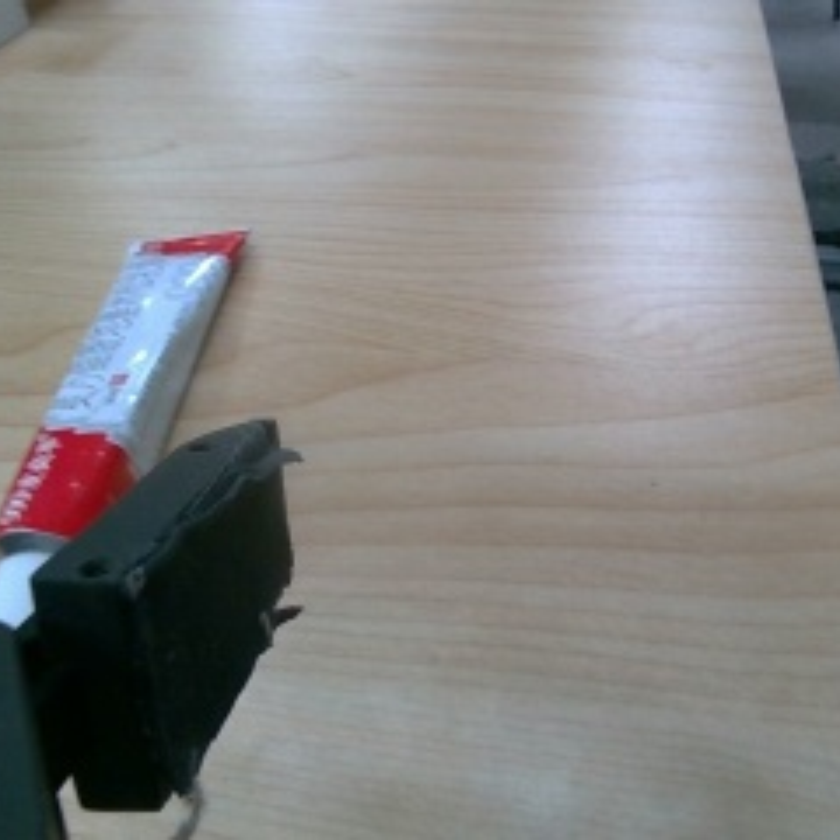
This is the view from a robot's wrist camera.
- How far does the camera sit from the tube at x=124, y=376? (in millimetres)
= 167
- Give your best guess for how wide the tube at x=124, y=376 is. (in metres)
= 0.025
